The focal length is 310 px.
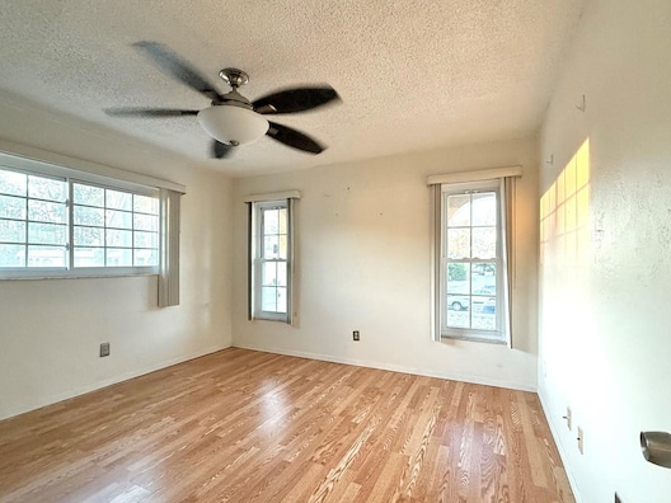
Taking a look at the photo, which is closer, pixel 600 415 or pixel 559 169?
pixel 600 415

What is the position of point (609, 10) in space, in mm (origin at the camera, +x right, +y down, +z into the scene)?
(1027, -901, 1209)

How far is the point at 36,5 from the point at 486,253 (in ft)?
11.6

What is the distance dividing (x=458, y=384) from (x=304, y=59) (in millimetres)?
3039

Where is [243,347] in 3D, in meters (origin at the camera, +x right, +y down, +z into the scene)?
(-1.29, 1.34, 4.28)

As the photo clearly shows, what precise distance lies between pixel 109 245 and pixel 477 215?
12.0 ft

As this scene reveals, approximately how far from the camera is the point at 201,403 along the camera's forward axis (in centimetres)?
258

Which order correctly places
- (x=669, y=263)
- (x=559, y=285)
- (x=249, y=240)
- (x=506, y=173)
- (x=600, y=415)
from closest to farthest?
(x=669, y=263) < (x=600, y=415) < (x=559, y=285) < (x=506, y=173) < (x=249, y=240)

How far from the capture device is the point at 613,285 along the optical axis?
1.13 meters

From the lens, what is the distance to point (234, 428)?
7.16ft

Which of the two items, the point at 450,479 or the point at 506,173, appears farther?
the point at 506,173

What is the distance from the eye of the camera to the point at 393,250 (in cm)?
350

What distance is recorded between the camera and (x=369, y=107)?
2434 mm

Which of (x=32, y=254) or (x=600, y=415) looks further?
(x=32, y=254)

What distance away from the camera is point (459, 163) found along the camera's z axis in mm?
3239

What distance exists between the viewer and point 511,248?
296 centimetres

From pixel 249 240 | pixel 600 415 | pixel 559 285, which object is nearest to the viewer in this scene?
pixel 600 415

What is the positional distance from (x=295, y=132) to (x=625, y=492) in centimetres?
244

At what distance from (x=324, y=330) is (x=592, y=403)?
2.79 metres

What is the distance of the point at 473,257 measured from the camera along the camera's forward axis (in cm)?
318

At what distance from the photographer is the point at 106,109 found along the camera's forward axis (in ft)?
8.20

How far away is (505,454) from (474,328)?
1.39 metres

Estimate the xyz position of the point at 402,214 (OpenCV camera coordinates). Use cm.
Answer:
(73, -40, 346)
